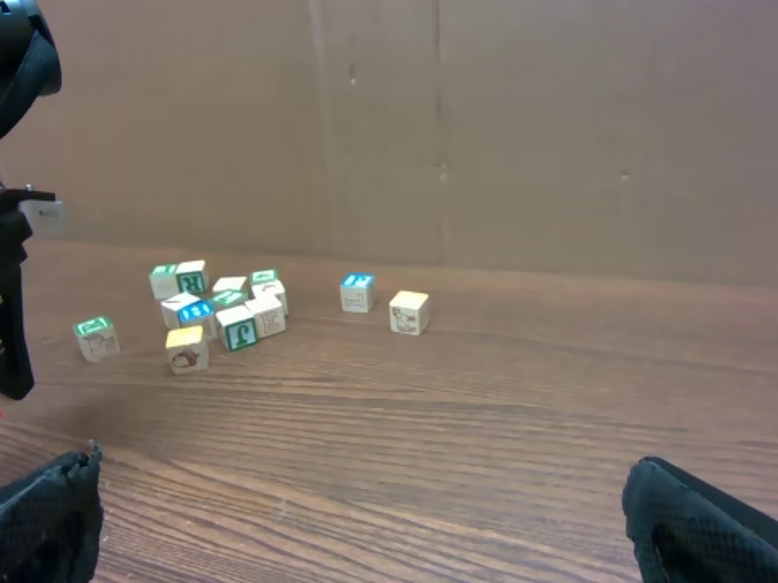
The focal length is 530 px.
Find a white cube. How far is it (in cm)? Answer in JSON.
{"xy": [187, 339], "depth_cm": 46.6}
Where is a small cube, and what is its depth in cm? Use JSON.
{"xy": [409, 305], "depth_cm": 49.2}
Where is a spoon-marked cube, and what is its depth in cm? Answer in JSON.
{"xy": [237, 321], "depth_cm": 49.4}
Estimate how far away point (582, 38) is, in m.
0.501
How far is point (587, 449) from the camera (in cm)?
35.1
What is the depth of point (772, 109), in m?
0.472
